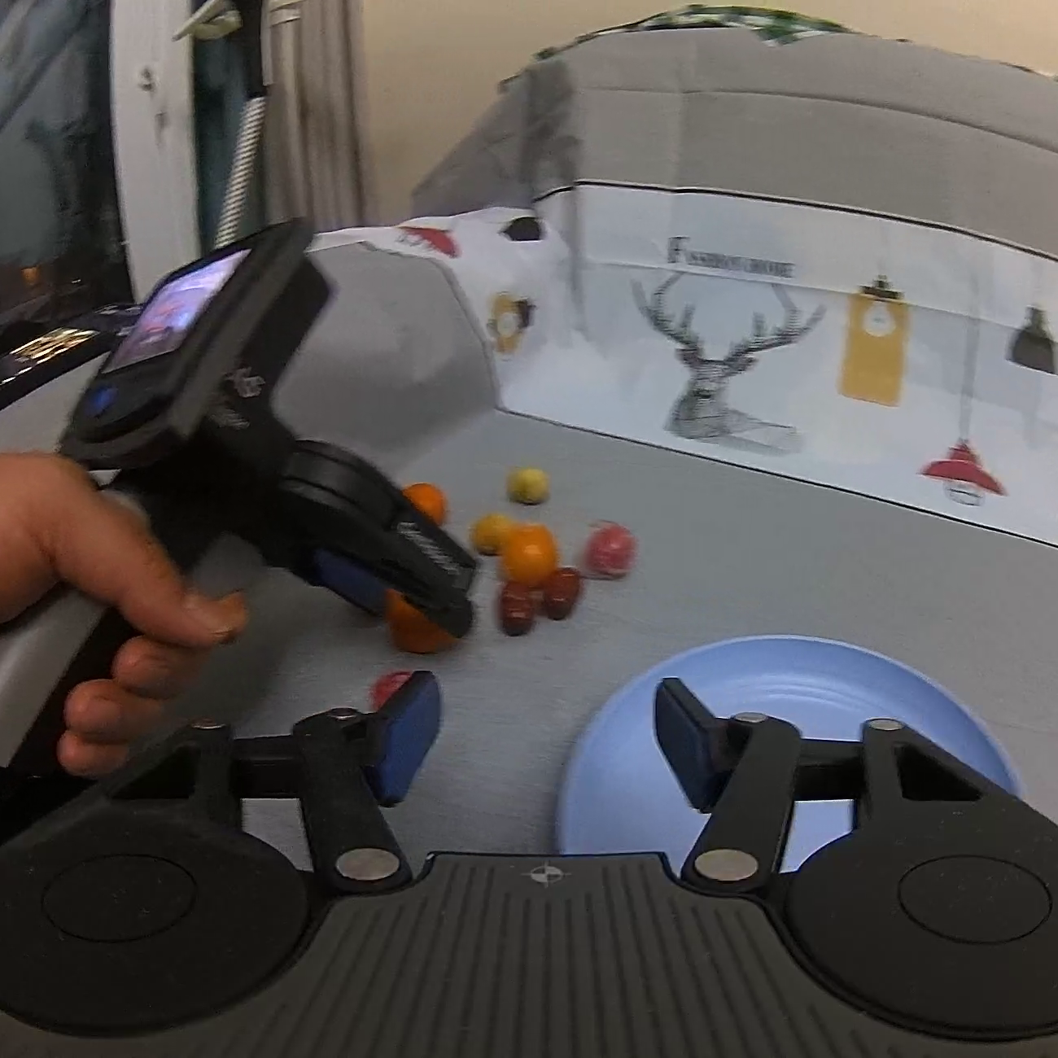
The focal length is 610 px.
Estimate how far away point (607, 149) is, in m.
0.552
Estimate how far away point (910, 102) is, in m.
0.409
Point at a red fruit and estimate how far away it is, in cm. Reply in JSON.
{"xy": [609, 548], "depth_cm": 35.2}
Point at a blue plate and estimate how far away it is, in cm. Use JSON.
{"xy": [618, 802], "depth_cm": 22.5}
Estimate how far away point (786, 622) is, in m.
0.324
